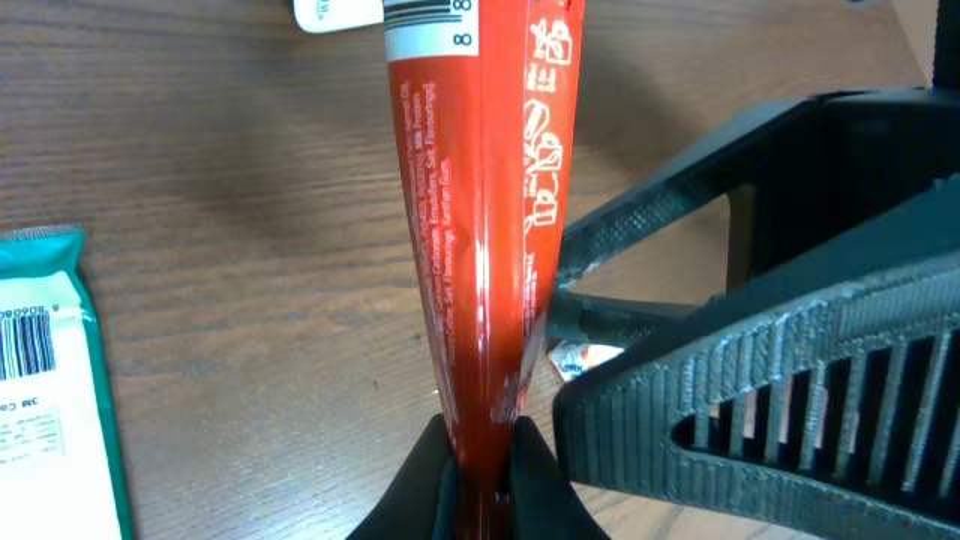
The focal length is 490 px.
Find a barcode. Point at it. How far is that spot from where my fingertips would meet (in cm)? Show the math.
Where the fingertips would meet: at (478, 443), depth ≈ 9.5 cm
Barcode: at (27, 359), depth ≈ 21.4 cm
Ahead = object depth - fingertip depth = 21.4 - 9.5 = 11.9 cm
Right of the fingertips ≈ -20.2 cm
Down from the fingertips ≈ 0.6 cm
Distance = √(ahead² + right² + down²) = √(11.9² + (-20.2)² + 0.6²) = 23.5 cm
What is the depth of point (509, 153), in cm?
6.7
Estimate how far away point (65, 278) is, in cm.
22.8
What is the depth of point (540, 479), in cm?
6.7
